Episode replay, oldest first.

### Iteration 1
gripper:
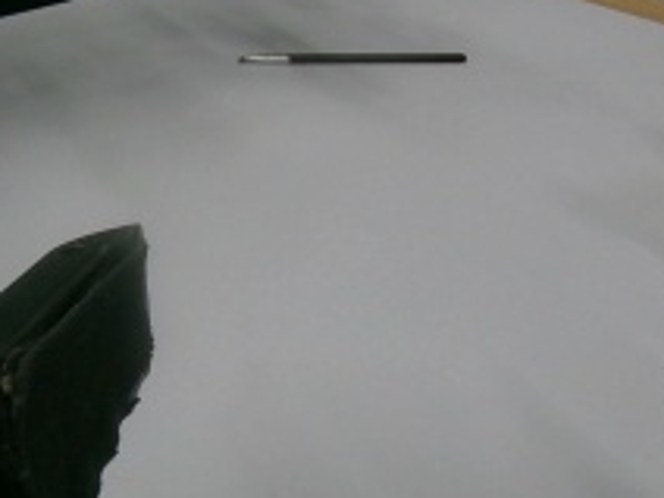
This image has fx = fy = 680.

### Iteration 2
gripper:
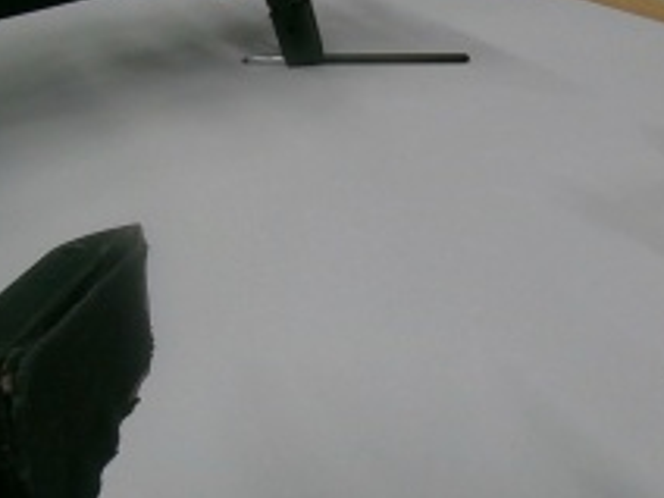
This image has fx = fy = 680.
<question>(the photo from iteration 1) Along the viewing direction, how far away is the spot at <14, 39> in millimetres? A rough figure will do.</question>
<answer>514 mm</answer>
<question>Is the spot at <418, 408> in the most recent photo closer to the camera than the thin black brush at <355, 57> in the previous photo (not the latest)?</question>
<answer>yes</answer>
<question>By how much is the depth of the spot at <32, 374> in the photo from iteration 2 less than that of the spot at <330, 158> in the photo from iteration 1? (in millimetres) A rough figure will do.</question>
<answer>286 mm</answer>
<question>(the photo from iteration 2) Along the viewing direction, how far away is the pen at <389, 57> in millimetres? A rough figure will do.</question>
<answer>438 mm</answer>
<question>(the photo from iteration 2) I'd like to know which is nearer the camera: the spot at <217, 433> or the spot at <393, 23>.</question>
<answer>the spot at <217, 433></answer>
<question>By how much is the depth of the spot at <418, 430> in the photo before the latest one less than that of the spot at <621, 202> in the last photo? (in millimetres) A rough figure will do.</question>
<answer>85 mm</answer>
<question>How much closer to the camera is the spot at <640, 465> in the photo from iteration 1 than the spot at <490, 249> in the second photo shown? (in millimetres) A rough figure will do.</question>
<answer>82 mm</answer>
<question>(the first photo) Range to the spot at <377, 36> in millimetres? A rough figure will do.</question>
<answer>470 mm</answer>
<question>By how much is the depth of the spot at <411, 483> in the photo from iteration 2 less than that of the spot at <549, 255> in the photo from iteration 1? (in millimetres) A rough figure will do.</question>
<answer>76 mm</answer>
